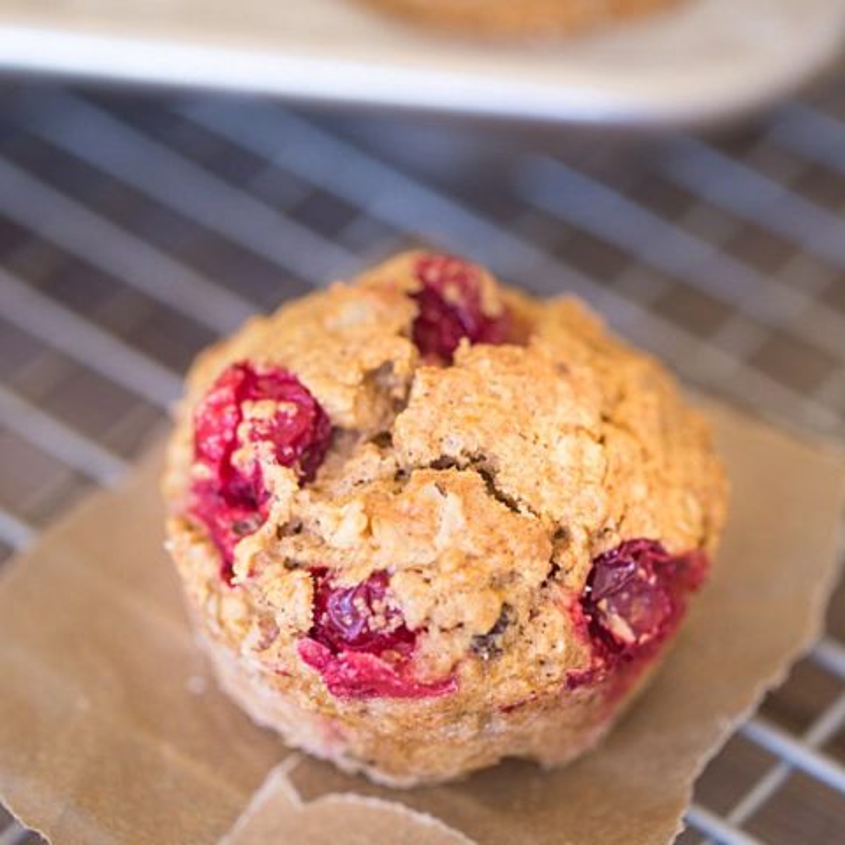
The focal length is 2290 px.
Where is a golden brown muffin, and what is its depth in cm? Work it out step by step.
Position in the image: (439, 518)
Edges: (164, 486), (713, 550)
Apparent size = sqrt((713 - 164)^2 + (550 - 486)^2) = 553 px
Actual size ≈ 6.6 cm
Distance from the camera = focal length * actual size / apparent size = 2290 * 6.6 / 553 = 27.3 cm
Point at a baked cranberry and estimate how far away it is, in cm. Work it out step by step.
Position in the image: (263, 430)
Edges: (220, 571), (282, 370)
Apparent size = sqrt((282 - 220)^2 + (571 - 370)^2) = 210 px
Actual size ≈ 2.5 cm
Distance from the camera = focal length * actual size / apparent size = 2290 * 2.5 / 210 = 27.3 cm
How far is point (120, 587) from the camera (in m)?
0.308
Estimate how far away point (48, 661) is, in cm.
29.8
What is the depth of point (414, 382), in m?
0.280
